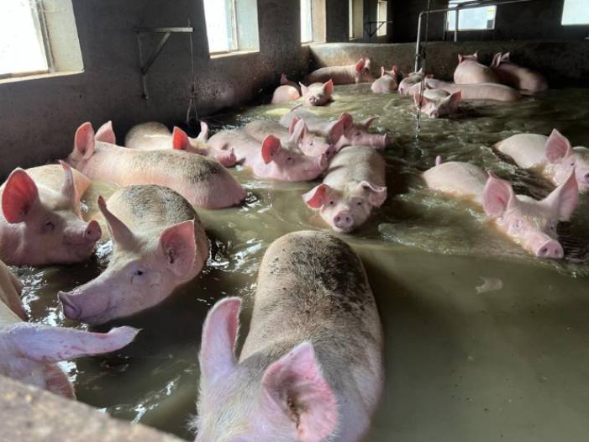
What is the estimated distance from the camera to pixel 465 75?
31.3 ft

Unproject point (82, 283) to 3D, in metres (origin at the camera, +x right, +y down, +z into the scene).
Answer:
(-1.34, 0.40, 3.18)

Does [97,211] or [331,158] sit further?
[331,158]

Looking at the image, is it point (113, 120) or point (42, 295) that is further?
point (113, 120)

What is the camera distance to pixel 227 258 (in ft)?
11.5

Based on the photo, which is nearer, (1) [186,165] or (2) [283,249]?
(2) [283,249]

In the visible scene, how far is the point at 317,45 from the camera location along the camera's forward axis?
11.6m

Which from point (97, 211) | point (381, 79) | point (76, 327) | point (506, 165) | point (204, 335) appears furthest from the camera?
point (381, 79)

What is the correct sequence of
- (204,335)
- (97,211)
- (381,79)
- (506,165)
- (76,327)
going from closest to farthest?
1. (204,335)
2. (76,327)
3. (97,211)
4. (506,165)
5. (381,79)

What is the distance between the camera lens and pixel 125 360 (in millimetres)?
2420

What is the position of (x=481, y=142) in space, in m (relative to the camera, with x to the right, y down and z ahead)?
(2.29, -0.97, 6.23)

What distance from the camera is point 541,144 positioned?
5.37 meters

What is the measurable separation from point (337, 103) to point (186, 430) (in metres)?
7.79

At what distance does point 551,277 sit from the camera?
10.1ft

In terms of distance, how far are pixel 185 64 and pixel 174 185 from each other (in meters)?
3.34

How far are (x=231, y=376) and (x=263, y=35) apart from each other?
891cm

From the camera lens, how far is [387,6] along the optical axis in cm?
1966

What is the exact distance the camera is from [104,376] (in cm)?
230

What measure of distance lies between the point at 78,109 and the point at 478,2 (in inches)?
211

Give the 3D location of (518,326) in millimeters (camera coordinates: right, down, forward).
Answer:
(1158, 544, 2618)

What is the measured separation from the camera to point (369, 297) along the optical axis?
2.67 metres

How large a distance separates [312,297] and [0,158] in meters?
3.76

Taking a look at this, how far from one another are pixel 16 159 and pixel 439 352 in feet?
14.3
